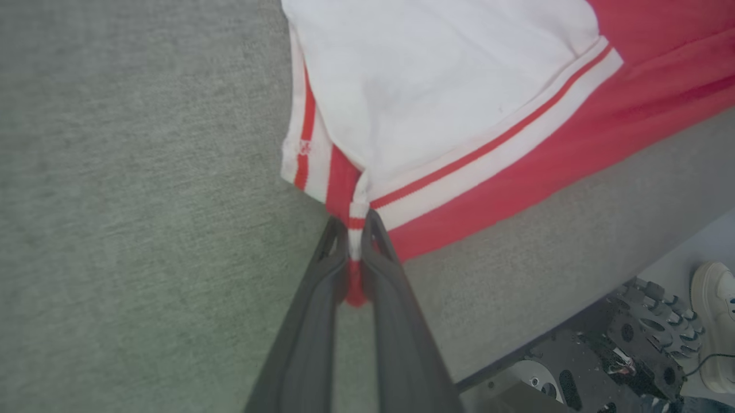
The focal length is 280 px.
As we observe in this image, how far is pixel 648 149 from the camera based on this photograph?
15.0cm

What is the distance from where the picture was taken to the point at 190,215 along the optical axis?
0.098 meters

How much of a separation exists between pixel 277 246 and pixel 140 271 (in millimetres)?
46

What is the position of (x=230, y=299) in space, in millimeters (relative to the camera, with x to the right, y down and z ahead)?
(-49, 37, 100)

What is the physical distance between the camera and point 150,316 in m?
0.094

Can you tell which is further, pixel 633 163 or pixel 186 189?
pixel 633 163

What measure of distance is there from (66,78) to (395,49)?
0.122 meters

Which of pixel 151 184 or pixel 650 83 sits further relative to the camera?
pixel 650 83

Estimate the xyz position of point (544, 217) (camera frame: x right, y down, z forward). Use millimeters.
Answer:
(85, 10, 135)

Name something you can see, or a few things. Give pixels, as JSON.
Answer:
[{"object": "white shoe", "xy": [712, 321]}]

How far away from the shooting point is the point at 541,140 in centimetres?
13.0

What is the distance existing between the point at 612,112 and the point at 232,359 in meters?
0.208

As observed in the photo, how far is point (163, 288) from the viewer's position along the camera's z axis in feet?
0.312

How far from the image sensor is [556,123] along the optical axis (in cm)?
13.2

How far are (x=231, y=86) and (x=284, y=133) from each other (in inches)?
1.03

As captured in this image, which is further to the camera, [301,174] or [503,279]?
[503,279]

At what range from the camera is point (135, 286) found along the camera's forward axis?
0.305 ft

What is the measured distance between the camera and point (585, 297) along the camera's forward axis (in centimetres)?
14.2
